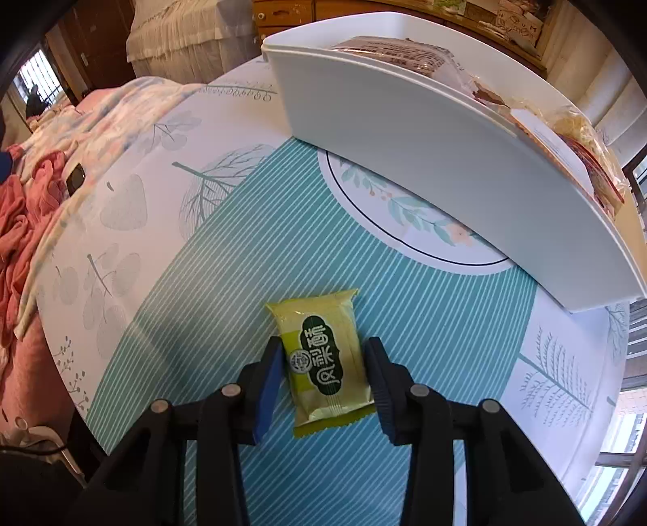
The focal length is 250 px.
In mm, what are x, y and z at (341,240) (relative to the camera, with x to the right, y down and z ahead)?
(11, -24, 155)

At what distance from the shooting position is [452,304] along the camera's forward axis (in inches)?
5.55

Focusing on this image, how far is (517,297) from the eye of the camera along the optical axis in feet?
0.463

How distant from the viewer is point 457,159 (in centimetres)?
10.9

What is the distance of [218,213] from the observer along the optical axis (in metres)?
0.163

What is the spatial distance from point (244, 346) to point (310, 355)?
0.140 feet

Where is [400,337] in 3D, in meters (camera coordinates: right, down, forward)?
(0.044, 0.034, 0.135)

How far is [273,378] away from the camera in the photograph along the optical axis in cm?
9.6

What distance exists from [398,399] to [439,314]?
7.9 cm

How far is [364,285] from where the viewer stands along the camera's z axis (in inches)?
5.74

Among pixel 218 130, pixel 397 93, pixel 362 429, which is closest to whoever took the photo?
pixel 397 93

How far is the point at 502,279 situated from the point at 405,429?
13.9cm

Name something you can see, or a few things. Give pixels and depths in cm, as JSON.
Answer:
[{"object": "dark green label", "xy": [325, 358], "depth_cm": 11.7}, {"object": "white rectangular plastic bin", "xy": [445, 153], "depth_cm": 11.1}, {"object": "table", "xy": [424, 323], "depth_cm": 13.8}]

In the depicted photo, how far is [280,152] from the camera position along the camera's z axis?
0.182 meters

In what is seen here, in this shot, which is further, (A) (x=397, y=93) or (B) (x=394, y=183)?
(B) (x=394, y=183)

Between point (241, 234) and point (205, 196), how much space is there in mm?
52

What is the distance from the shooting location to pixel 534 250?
0.118m

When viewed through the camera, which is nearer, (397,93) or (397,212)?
(397,93)
